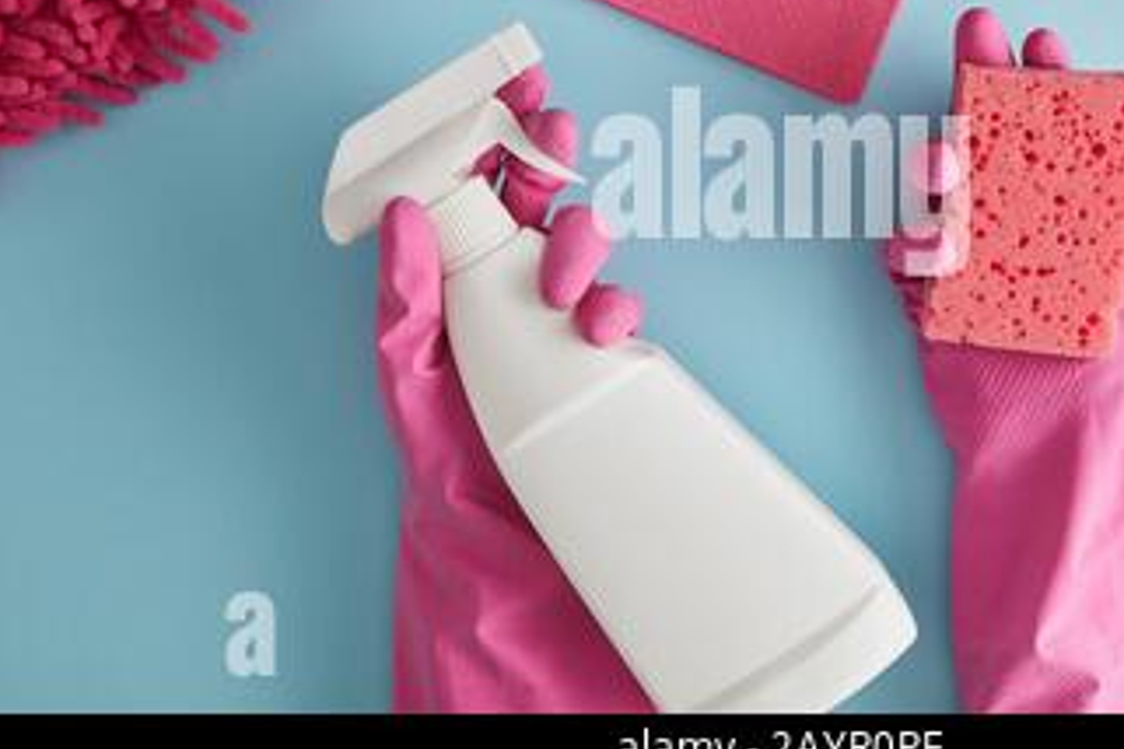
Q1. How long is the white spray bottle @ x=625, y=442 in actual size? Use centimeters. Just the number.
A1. 25.6

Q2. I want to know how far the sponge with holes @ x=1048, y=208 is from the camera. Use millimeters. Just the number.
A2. 971

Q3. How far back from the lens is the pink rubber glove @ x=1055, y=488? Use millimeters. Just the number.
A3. 997

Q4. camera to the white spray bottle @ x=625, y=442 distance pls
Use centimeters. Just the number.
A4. 94.5

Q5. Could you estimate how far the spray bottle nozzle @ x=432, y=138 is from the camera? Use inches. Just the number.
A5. 37.1

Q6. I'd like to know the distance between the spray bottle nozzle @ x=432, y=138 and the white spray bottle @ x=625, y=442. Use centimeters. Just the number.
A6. 12.4

